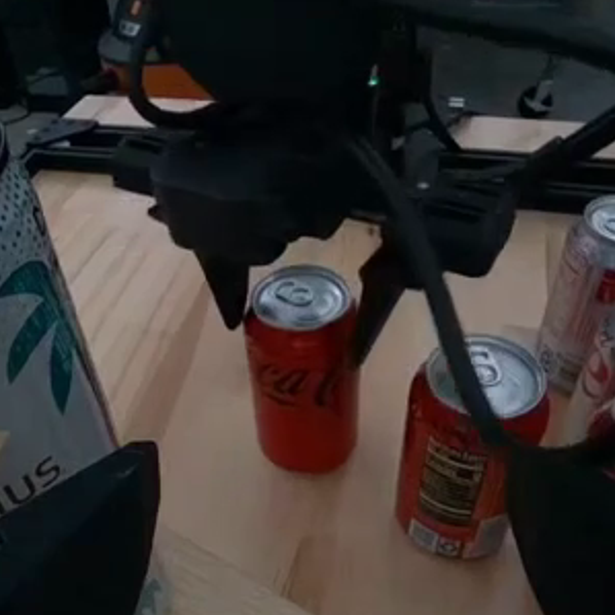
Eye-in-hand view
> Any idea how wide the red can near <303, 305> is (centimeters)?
Approximately 5 cm.
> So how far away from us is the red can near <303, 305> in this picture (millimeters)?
Approximately 346 mm.
